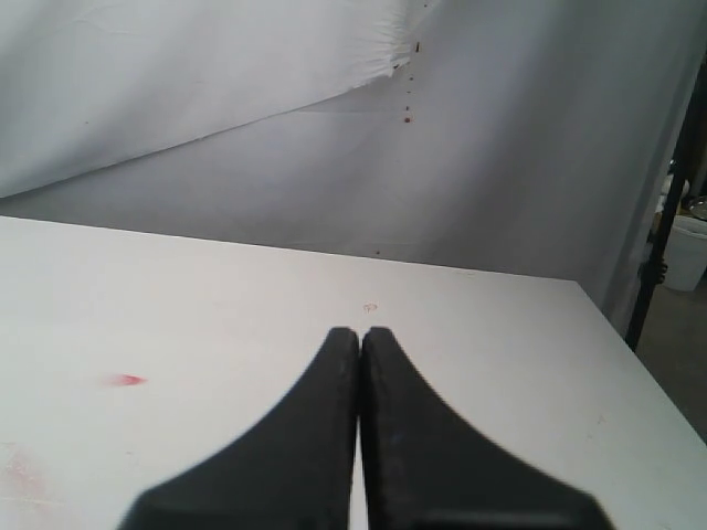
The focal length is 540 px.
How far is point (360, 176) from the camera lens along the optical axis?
0.727m

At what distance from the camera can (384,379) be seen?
0.090 m

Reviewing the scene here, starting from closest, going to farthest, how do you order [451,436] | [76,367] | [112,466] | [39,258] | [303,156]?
1. [451,436]
2. [112,466]
3. [76,367]
4. [39,258]
5. [303,156]

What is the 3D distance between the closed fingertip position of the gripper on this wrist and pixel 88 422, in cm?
33.7

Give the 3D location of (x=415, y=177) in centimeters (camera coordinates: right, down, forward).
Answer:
(8.6, -7.6, 72.7)

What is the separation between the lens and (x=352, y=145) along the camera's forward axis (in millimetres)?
709

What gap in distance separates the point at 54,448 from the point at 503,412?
0.330 meters

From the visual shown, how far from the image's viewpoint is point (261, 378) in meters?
0.449

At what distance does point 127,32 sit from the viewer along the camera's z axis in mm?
644

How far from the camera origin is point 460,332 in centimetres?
55.0

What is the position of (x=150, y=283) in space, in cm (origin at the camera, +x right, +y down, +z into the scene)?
(-20.8, 5.1, 56.6)

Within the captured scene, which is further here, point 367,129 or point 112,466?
point 367,129

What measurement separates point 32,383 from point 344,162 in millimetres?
435

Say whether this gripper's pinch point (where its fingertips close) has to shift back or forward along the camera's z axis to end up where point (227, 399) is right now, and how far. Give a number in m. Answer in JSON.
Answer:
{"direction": "forward", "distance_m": 0.302}

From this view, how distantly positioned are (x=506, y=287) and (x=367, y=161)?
23.9 cm

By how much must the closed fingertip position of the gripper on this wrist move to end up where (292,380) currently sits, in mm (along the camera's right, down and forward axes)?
(-51, 88, 332)

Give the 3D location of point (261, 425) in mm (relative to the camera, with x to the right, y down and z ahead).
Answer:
(-13, 27, 78)

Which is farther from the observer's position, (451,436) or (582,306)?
(582,306)

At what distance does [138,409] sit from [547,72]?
57.5 cm

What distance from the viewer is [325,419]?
78 millimetres

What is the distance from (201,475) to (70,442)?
1.197 feet

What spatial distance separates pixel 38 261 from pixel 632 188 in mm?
719

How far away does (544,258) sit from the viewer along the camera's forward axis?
0.771 m

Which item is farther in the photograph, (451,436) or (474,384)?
(474,384)

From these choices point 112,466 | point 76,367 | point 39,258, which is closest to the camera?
point 112,466

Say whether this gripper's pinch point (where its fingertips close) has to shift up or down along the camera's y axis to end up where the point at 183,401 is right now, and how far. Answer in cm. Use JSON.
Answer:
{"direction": "down", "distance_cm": 9.3}

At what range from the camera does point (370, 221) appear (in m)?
0.756
